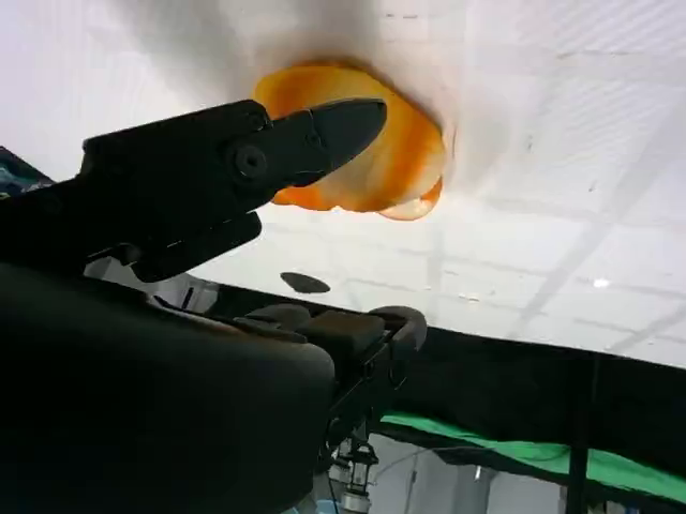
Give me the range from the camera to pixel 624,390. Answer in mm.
688
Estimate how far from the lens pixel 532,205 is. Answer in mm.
224
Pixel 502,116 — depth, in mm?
172
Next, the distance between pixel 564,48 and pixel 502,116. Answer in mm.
37
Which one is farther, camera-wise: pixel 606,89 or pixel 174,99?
pixel 174,99
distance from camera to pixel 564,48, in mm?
137
